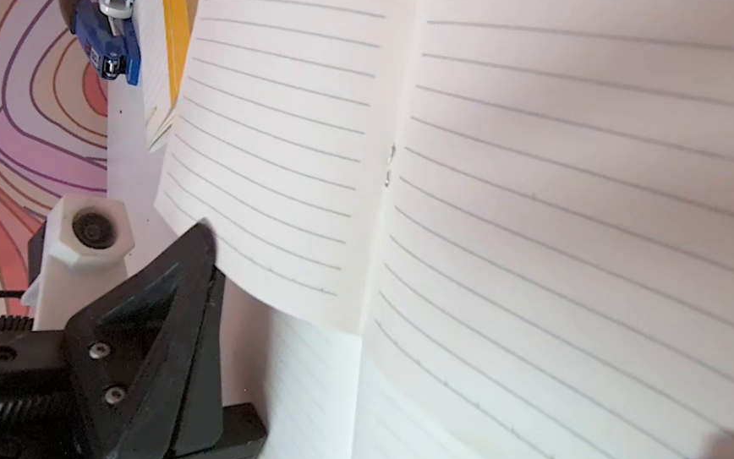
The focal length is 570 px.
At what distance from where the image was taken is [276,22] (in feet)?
0.665

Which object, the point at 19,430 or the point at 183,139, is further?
the point at 183,139

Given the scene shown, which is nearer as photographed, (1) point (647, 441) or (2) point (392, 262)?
(1) point (647, 441)

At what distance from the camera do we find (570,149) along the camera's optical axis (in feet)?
0.383

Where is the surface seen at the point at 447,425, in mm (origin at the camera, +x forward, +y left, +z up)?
(154, -22, -48)

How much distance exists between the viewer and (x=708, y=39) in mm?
90

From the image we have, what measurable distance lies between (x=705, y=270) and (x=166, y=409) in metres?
0.193

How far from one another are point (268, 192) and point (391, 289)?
0.060 m

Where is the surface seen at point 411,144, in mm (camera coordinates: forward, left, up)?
(162, -13, 23)

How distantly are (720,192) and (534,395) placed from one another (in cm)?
6.0

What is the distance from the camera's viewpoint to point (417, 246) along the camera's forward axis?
0.527 feet

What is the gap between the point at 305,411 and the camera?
23.6 cm

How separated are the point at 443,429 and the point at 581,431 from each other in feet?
0.143

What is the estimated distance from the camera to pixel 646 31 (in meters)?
0.099

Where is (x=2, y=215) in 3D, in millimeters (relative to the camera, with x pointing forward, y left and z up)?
(731, 441, 20)

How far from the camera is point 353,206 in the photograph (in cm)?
18.2

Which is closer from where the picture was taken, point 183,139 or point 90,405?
point 90,405

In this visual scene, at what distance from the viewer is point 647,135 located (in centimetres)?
10.2

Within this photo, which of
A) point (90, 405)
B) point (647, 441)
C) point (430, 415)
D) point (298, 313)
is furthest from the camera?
point (90, 405)

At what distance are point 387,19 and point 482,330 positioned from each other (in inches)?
3.51

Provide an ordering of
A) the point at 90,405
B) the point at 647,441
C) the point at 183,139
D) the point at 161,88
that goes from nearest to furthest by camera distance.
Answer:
the point at 647,441
the point at 90,405
the point at 183,139
the point at 161,88

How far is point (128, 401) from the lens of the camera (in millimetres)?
219

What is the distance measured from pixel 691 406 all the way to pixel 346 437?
0.129 metres
